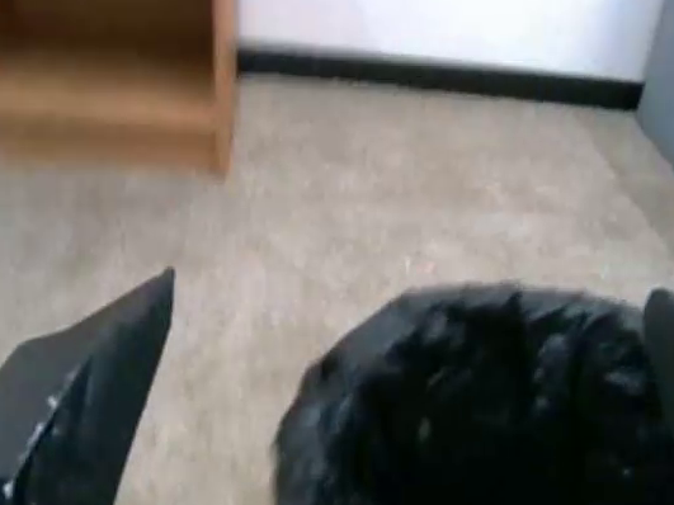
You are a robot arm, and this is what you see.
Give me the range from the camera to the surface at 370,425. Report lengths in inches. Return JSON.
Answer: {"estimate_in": 11.2}
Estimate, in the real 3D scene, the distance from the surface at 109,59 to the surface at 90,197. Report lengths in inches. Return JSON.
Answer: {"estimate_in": 9.8}
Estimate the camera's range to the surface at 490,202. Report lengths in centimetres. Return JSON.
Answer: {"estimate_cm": 97.8}
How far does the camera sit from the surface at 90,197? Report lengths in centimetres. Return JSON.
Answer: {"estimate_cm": 87.4}
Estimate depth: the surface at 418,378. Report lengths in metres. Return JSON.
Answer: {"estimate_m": 0.300}
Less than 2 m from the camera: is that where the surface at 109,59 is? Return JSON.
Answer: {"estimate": true}
